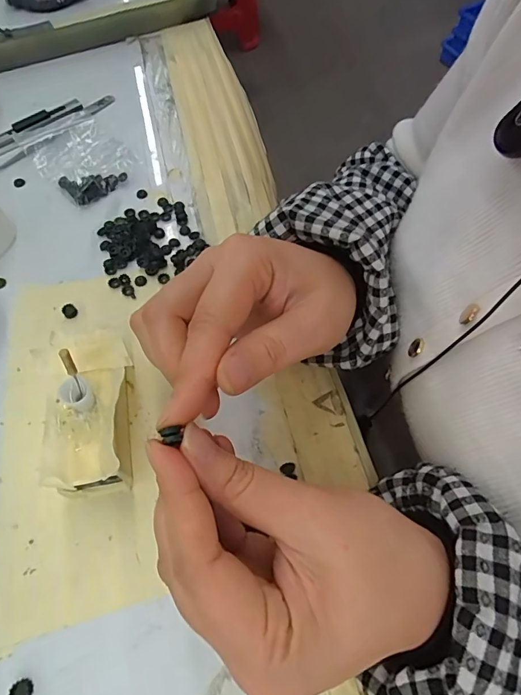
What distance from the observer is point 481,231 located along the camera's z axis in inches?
8.18

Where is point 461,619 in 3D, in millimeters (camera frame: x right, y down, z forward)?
(66, 90, 152)

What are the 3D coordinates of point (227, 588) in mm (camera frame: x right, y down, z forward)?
(-10, 74, 136)

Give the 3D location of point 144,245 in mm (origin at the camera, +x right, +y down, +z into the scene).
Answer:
(-82, -72, 292)

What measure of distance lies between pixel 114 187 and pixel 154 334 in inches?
7.96

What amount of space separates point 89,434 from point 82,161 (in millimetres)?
231

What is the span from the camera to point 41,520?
0.220m

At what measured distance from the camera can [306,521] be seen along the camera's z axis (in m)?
0.156

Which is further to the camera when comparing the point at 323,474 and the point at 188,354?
the point at 323,474

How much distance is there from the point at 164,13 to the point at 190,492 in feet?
1.545

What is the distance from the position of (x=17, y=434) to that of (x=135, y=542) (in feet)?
0.298

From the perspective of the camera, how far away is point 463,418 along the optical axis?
0.680 ft

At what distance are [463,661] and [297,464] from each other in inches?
4.30

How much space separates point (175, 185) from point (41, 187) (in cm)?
10.6

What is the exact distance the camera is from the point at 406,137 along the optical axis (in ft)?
1.118

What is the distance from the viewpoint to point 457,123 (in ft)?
0.779

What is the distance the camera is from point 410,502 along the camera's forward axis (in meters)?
0.207

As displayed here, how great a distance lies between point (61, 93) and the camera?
14.29 inches

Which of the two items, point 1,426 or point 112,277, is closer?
point 1,426

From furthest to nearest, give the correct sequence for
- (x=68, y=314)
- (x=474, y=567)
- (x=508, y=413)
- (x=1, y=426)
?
1. (x=68, y=314)
2. (x=1, y=426)
3. (x=508, y=413)
4. (x=474, y=567)

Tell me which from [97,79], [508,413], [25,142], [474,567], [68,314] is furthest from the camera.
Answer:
[97,79]

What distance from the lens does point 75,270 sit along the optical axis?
290 mm

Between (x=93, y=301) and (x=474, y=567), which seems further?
(x=93, y=301)
